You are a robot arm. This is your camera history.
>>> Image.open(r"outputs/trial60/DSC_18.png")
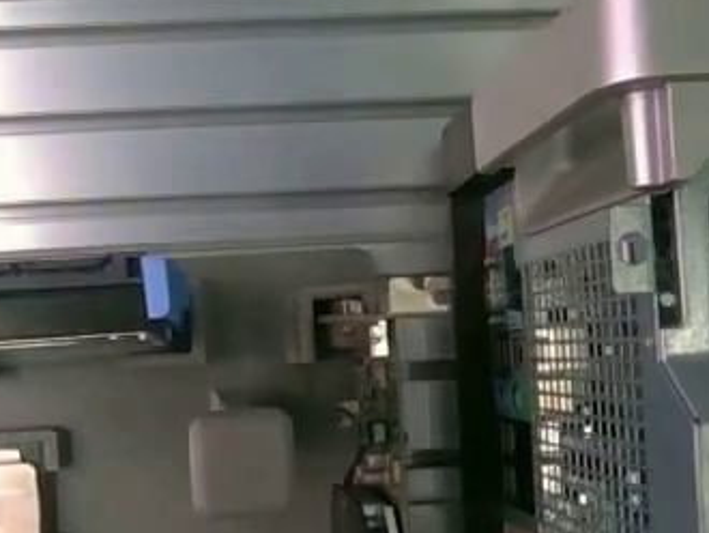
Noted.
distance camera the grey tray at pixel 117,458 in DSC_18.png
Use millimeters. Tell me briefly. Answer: That's 354 millimetres.
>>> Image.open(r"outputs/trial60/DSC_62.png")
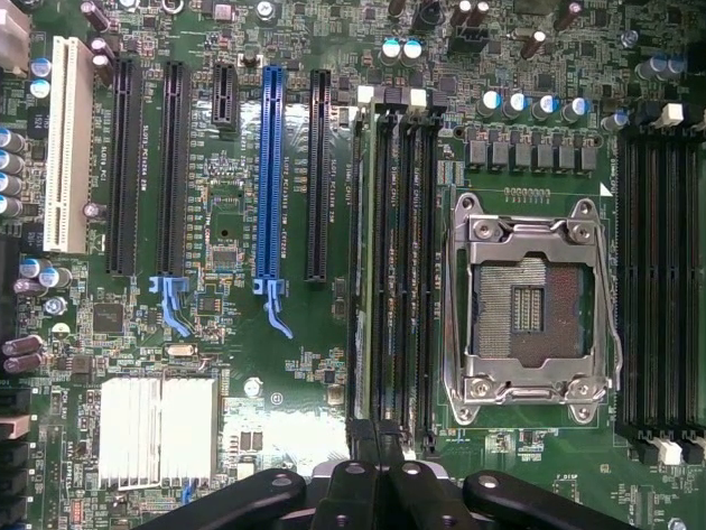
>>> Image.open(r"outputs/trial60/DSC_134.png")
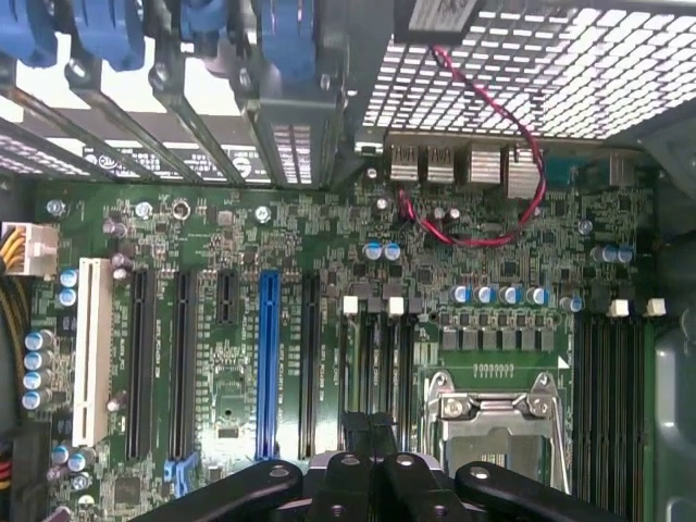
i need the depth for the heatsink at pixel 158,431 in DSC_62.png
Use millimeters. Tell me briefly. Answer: Close to 179 millimetres.
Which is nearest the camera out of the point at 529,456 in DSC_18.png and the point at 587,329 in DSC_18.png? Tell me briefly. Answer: The point at 587,329 in DSC_18.png is nearer.
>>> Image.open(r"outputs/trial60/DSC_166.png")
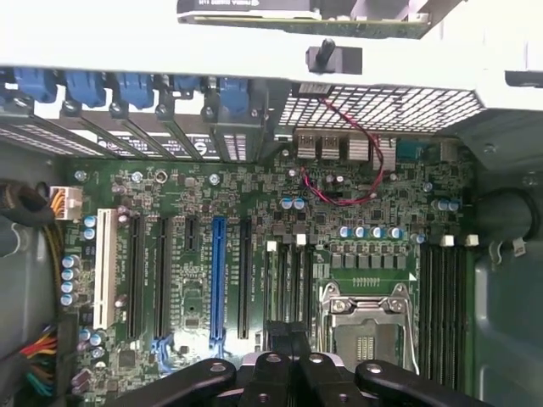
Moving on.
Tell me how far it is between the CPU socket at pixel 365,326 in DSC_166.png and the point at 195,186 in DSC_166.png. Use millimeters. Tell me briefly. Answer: approx 172 millimetres
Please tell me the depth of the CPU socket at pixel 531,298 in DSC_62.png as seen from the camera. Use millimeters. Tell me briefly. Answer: I'd say 200 millimetres.
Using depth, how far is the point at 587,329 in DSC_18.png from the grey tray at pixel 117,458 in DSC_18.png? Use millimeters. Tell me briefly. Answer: They're about 200 millimetres apart.
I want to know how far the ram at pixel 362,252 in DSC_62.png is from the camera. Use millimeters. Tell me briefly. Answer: 193 millimetres, roughly.
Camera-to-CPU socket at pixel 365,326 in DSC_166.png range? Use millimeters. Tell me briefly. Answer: It's roughly 262 millimetres from the lens.
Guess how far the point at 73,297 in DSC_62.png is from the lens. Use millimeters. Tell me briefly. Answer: Estimated at 186 millimetres.
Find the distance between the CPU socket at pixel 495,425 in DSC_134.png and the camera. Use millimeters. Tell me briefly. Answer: 216 millimetres or so.
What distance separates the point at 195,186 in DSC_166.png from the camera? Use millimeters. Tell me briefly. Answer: I'd estimate 259 millimetres.
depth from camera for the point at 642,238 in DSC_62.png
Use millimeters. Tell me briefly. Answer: 205 millimetres, roughly.
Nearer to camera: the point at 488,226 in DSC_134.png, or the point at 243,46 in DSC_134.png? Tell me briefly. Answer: The point at 243,46 in DSC_134.png is nearer.
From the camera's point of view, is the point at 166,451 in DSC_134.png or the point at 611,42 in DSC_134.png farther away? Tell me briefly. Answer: The more distant is the point at 166,451 in DSC_134.png.
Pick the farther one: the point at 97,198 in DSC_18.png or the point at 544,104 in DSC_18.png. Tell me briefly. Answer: It's the point at 97,198 in DSC_18.png.
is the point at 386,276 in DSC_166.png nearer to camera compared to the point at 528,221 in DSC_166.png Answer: no
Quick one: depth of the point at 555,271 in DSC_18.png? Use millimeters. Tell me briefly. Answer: About 311 millimetres from the camera.
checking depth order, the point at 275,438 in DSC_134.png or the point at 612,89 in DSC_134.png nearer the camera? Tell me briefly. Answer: That's the point at 612,89 in DSC_134.png.
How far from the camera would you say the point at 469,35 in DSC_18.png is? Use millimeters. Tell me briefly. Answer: About 410 millimetres.
